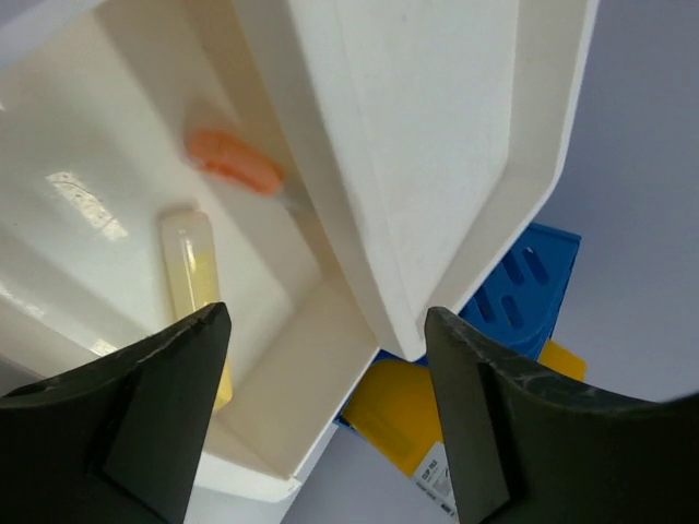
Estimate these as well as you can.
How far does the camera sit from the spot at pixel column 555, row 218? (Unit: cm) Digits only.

51.8

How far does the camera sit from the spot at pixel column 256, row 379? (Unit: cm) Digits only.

28.2

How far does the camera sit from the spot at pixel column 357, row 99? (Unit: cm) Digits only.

13.8

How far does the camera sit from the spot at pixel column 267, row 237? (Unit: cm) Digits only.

24.9

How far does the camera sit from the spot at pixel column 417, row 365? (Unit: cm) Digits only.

55.6

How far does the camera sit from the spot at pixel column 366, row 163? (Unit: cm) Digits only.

15.4

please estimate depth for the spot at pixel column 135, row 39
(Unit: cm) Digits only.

15.1

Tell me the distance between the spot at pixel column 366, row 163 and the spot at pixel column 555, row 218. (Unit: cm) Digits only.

44.3

